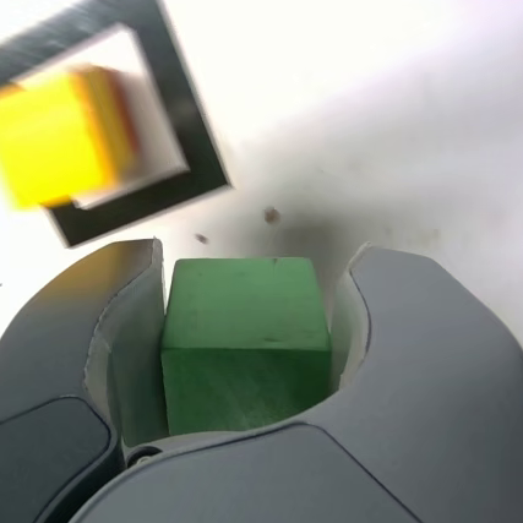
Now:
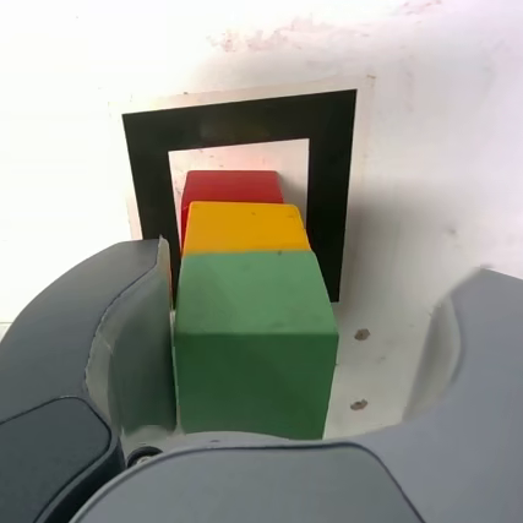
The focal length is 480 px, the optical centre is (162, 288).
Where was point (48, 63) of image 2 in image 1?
out of view
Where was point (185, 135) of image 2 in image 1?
[24, 63]
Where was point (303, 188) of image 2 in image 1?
[144, 78]
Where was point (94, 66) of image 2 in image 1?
out of view
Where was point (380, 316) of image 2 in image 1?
[279, 191]
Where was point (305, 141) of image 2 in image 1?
[126, 31]
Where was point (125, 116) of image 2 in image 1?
out of view
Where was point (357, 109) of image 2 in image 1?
out of view
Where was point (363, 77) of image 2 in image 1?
out of view
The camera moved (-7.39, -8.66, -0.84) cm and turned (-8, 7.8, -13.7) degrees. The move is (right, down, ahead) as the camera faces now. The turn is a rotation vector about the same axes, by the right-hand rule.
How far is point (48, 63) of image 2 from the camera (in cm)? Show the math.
In image 1: out of view, so can't triangulate
Depth by eye ≈ 19.7 cm
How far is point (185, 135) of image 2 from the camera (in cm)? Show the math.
In image 1: (24, 63)
Lens distortion: small
Without the rotation = (24, 63) rotated by (8, -7.8, 13.7) degrees = (10, -77)
Disparity in y = -77 - 135 = -212 px
Pixels from centre = -77 - 288 = -365 px
Depth = (focal length × move down - pixels from centre × move ahead) / disparity = (480 × (-8.66) - (-365) × (-0.84)) / (-212) = (-4156.8 - 306.6) / (-212) = -4463.4 / (-212) = 21.1 cm
